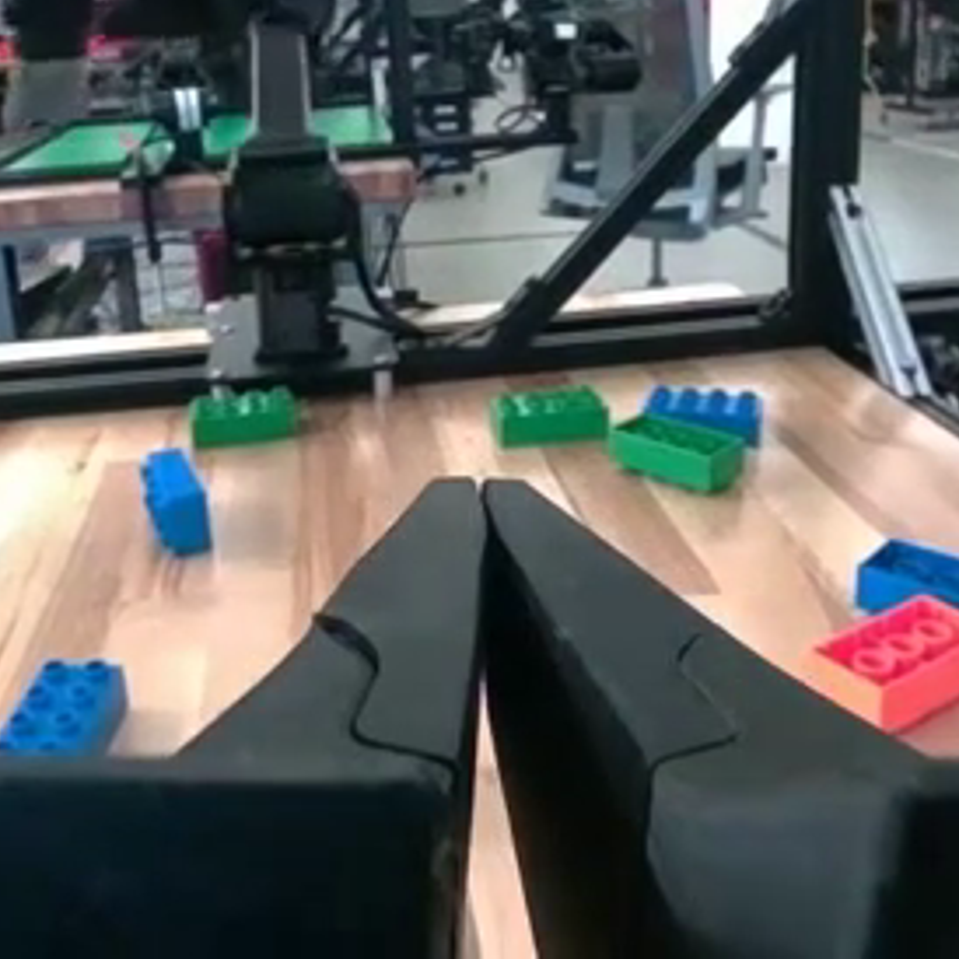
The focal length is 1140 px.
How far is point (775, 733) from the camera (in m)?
0.061
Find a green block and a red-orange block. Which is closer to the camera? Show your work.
Green block: pixel (677, 453), depth ≈ 57.2 cm
Red-orange block: pixel (911, 659), depth ≈ 38.6 cm
Compare the depths: 38.6 < 57.2
Closer to the camera: red-orange block
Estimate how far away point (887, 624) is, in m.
0.405
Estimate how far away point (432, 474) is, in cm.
61.9
